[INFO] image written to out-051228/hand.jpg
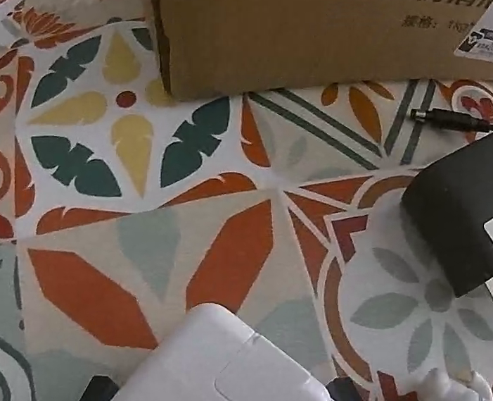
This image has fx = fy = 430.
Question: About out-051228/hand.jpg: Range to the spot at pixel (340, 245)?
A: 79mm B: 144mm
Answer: B

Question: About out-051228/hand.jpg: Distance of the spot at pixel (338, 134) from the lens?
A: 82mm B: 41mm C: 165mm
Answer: C

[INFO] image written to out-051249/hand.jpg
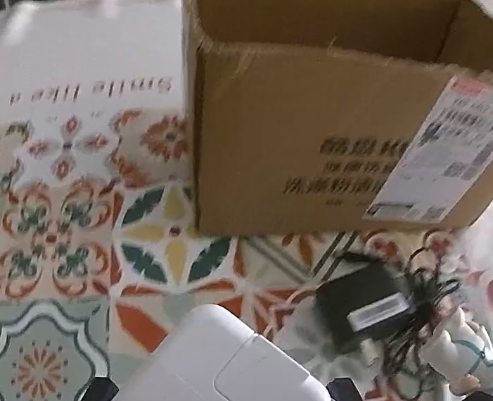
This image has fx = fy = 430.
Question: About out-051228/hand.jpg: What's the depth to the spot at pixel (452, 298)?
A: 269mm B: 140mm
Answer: B

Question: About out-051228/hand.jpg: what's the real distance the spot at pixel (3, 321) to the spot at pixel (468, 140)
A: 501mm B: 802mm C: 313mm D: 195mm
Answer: D

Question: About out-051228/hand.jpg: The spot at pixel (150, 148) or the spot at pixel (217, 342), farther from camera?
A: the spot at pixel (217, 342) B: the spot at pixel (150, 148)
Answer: B

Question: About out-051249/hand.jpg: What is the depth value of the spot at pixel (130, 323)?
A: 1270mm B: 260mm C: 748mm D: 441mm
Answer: B

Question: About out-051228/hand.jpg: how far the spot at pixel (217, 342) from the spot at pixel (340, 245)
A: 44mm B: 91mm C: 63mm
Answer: C

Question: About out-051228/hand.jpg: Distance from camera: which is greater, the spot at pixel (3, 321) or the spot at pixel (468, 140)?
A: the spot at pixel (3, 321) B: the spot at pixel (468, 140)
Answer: B

